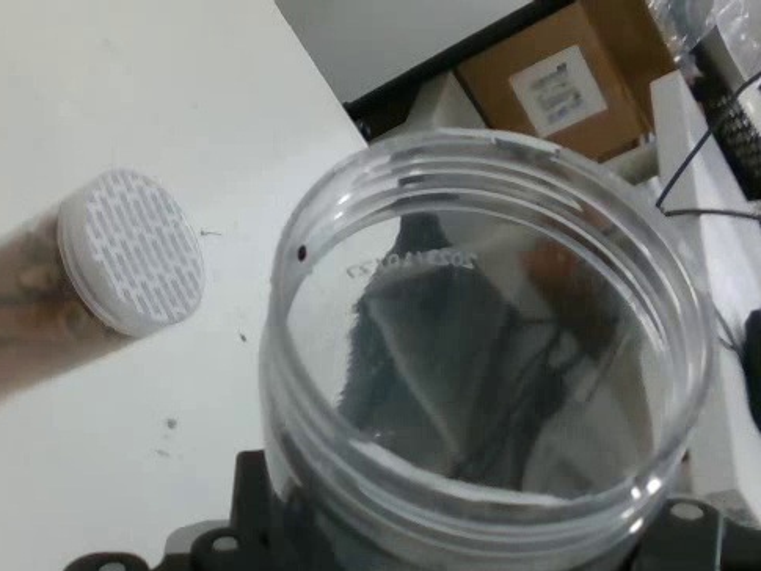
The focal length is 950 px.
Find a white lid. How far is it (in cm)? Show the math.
Position in the image: (127, 242)
Edge pixels: (88, 184), (171, 322)
Apparent size = √((171 − 88)² + (322 − 184)²) = 161 px
Physical size ≈ 6.0 cm
Depth = focal length × physical size ÷ apparent size = 950 × 6.0 ÷ 161 = 35.4 cm
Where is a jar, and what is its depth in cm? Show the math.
Position in the image: (104, 270)
Edge pixels: (15, 232), (94, 359)
Apparent size = √((94 − 15)² + (359 − 232)²) = 150 px
Physical size ≈ 5.9 cm
Depth = focal length × physical size ÷ apparent size = 950 × 5.9 ÷ 150 = 37.4 cm
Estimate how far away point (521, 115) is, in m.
1.31
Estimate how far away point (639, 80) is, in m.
1.22
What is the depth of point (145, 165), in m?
0.58
